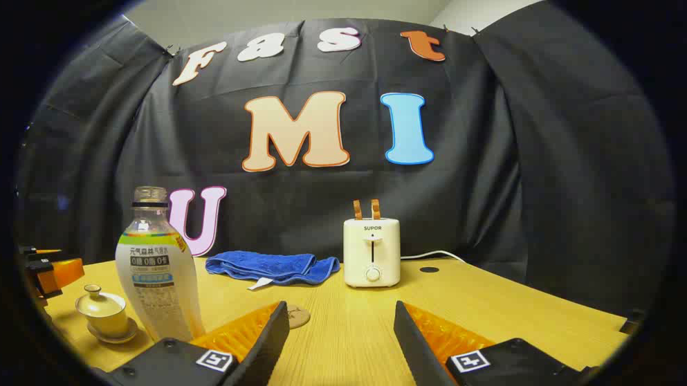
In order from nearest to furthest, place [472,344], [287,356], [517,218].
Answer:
[472,344]
[287,356]
[517,218]

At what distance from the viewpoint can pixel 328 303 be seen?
375mm

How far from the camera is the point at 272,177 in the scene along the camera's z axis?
76.2 centimetres

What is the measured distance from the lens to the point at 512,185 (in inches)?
29.81

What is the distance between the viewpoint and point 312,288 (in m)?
0.458

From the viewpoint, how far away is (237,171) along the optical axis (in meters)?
0.771

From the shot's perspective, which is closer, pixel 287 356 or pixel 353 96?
pixel 287 356

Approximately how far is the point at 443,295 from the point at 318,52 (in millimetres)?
1095

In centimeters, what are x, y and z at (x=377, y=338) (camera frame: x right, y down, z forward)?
(4.7, 22.7, 24.2)

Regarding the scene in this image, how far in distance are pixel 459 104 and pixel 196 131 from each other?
1.147m

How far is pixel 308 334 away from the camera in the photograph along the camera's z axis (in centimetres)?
25.3

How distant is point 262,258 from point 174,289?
530mm

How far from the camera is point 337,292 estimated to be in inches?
17.05

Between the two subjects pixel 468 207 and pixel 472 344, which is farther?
pixel 468 207

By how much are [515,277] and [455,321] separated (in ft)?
2.332

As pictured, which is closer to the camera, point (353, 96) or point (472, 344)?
point (472, 344)

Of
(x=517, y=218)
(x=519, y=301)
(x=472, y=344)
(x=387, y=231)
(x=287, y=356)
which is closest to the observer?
(x=472, y=344)

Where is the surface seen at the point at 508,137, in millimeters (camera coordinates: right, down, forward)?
(737, -303, 765)

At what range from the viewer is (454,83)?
2.634 feet

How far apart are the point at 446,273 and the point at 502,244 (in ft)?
1.506

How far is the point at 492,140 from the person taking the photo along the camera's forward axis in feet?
2.573

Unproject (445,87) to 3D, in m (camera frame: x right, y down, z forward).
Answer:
(0.441, -0.538, 0.801)

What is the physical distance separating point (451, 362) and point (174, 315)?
0.167 m
